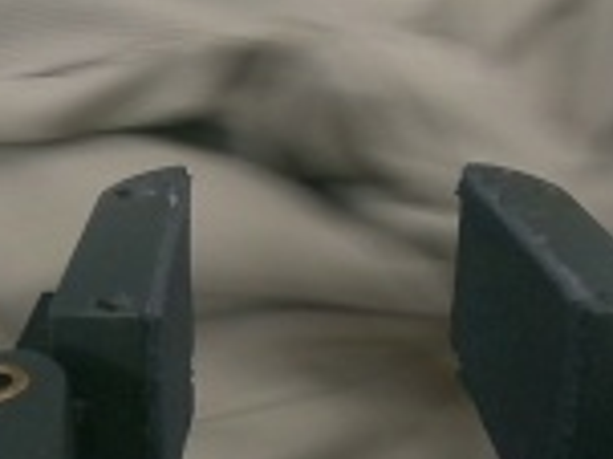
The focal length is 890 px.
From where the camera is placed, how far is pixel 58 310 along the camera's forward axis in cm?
7.5

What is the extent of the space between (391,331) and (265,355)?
2.4 centimetres

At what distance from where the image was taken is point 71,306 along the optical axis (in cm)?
7.6

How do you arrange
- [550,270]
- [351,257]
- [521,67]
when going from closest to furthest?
1. [550,270]
2. [351,257]
3. [521,67]

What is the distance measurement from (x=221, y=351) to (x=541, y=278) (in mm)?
92

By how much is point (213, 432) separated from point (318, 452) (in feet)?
0.065

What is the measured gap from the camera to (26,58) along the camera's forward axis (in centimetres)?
19.1

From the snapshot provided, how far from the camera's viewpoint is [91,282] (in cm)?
8.0

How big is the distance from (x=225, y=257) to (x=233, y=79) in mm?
38

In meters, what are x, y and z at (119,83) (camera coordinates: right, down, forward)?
(-0.038, -0.029, 0.177)

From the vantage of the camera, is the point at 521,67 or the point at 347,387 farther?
the point at 521,67

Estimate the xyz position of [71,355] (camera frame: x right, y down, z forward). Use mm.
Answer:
(-20, 11, 75)

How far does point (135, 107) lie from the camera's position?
17.7 centimetres

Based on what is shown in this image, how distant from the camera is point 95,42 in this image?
0.190 meters

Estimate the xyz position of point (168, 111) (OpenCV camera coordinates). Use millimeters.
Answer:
(-28, -24, 177)

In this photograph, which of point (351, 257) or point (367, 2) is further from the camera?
point (367, 2)

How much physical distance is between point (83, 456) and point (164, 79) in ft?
0.376

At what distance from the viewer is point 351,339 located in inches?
6.51

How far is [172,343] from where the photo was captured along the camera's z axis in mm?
82

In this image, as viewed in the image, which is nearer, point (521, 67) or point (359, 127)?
point (359, 127)

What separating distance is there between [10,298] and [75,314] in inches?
3.65

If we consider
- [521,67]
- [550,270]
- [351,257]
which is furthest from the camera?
[521,67]

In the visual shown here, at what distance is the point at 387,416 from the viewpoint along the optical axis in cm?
16.6
